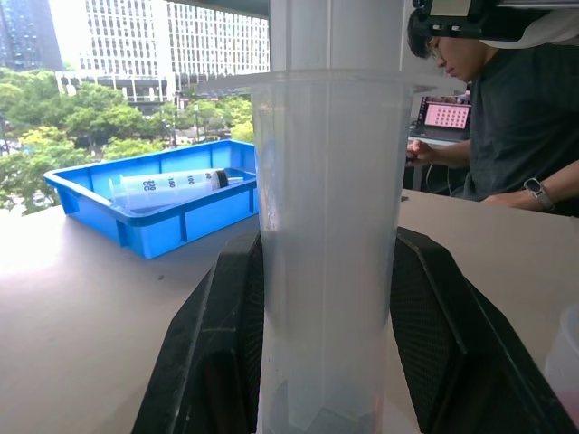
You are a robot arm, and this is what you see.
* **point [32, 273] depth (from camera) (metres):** 0.397
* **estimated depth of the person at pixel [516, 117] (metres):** 0.872
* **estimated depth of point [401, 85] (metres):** 0.075
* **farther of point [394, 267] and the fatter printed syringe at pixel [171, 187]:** fatter printed syringe at pixel [171, 187]
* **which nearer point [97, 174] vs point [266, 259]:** point [266, 259]
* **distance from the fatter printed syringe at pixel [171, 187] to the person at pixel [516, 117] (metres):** 0.838
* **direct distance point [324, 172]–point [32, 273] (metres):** 0.444
